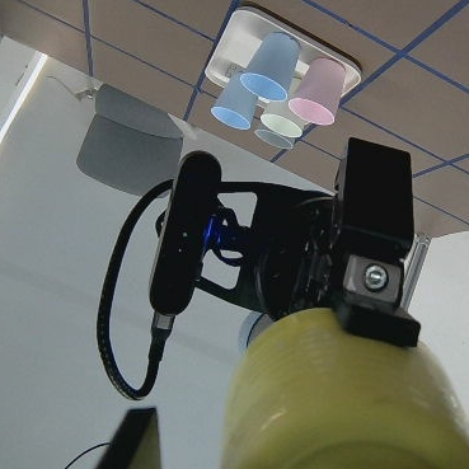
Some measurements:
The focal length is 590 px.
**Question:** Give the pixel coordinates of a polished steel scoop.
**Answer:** No polished steel scoop in view, so I can't say.

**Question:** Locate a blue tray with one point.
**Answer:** No blue tray in view, so I can't say.

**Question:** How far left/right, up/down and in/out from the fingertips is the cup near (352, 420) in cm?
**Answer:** 0.4 cm to the right, 0.0 cm down, 0.1 cm back

